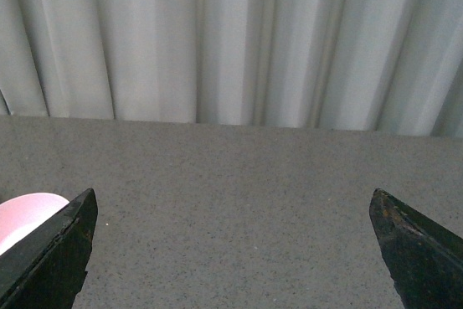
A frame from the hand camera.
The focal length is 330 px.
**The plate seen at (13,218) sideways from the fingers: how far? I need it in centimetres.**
Left: 25.2 centimetres

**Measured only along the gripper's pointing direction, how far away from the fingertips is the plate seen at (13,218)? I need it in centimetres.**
23.5 centimetres

